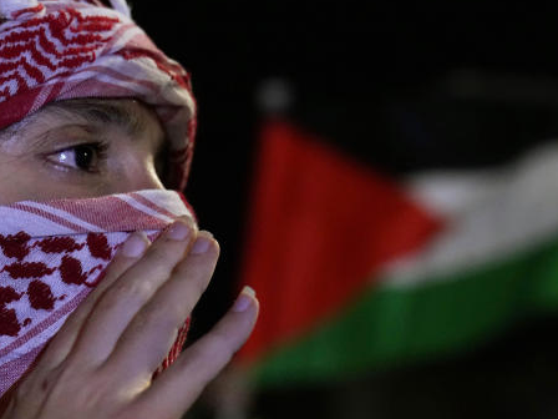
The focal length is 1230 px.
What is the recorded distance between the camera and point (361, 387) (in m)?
10.2

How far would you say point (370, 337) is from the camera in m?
4.91

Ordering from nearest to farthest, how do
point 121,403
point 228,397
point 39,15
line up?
point 121,403
point 39,15
point 228,397

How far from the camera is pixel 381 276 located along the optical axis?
4.86 m

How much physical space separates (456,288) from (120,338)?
3791 millimetres

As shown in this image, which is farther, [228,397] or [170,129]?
[228,397]

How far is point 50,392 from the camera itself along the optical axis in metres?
1.20

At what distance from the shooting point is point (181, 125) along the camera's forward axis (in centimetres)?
161

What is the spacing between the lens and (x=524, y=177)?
5080 mm

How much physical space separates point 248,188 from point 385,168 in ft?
15.6

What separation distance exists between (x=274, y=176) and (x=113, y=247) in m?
3.40

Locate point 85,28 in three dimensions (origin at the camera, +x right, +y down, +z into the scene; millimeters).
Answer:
(-227, -213, 1446)

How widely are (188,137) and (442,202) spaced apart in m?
3.42

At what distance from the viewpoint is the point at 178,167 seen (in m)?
1.69

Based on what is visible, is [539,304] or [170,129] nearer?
[170,129]

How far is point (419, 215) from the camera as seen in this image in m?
4.94

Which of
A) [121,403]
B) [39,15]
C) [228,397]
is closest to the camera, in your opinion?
[121,403]

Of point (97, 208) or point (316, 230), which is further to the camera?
point (316, 230)

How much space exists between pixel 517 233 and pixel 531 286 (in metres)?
0.22

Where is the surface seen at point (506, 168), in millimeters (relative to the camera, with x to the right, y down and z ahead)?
(921, -162, 5124)

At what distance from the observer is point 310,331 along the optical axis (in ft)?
15.6

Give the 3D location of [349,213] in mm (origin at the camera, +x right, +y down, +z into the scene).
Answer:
(273, 18, 4851)

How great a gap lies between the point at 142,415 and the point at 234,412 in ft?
11.1
